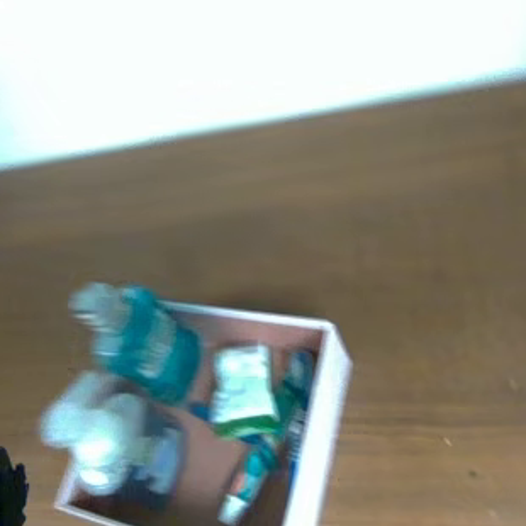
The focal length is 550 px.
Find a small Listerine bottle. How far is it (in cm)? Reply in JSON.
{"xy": [146, 348], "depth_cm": 48.1}
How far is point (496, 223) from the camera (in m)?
0.562
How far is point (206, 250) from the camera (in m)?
0.650
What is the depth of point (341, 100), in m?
0.699
